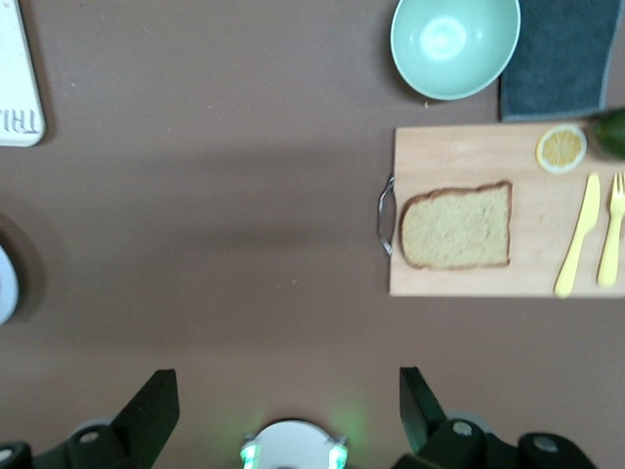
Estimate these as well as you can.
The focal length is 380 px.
How wide is the lemon slice located at [561, 150], so I know how far to open the claw? Answer in m. A rough figure will do.
Answer:
Approx. 0.06m.
Estimate how far from the lens the lemon slice located at [561, 150] is. Answer in m. A rough figure will do.
Answer:
Approx. 0.47m.
